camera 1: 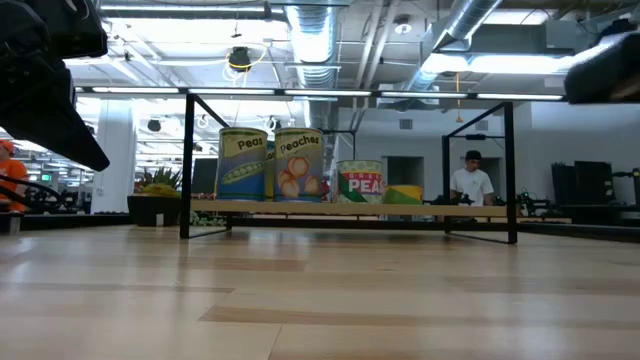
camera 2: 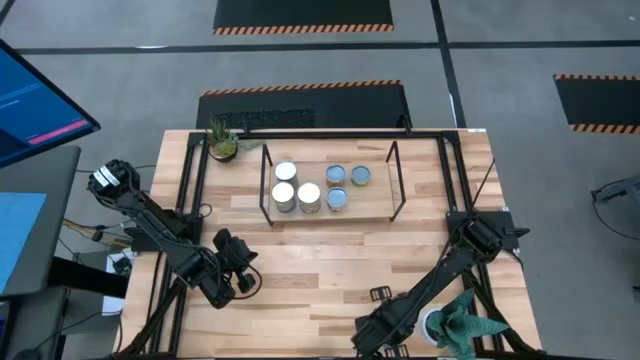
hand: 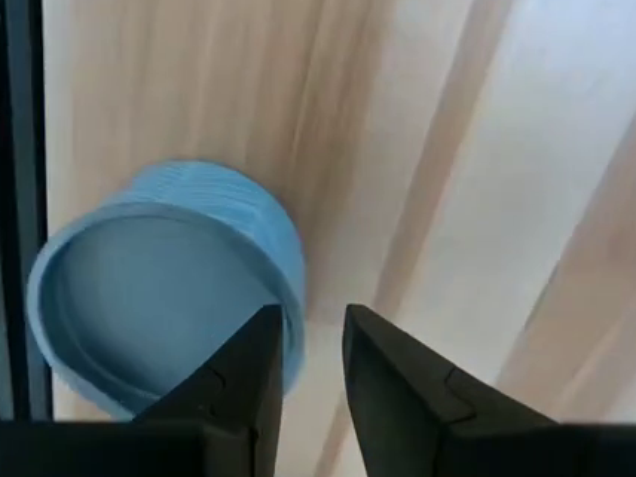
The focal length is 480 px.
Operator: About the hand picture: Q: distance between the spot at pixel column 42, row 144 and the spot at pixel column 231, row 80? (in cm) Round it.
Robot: Just about 6 cm.
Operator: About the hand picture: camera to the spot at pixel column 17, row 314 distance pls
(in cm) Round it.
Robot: That's 15 cm.
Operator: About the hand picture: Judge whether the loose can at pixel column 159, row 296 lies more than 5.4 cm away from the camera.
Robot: yes
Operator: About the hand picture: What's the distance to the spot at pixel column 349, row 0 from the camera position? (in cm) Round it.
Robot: About 11 cm.
